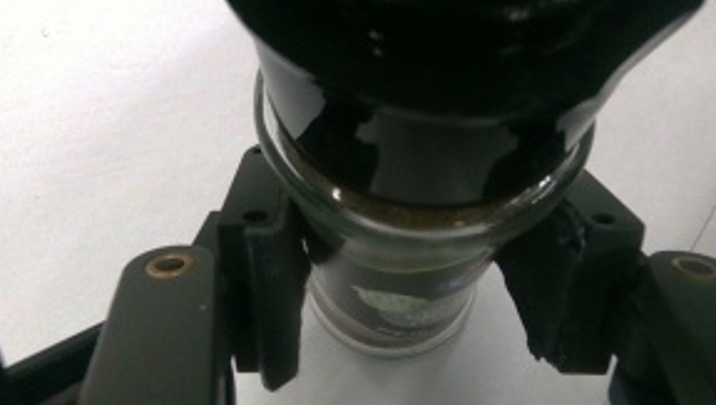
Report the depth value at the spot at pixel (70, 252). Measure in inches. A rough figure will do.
6 inches
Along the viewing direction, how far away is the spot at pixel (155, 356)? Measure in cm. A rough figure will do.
4 centimeters
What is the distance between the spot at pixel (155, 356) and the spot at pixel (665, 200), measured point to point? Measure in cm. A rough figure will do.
15 centimeters
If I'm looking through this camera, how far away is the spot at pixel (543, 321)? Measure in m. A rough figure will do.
0.07 meters
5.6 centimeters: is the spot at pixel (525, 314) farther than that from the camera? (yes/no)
Yes
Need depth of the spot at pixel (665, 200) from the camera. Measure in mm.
148 millimeters
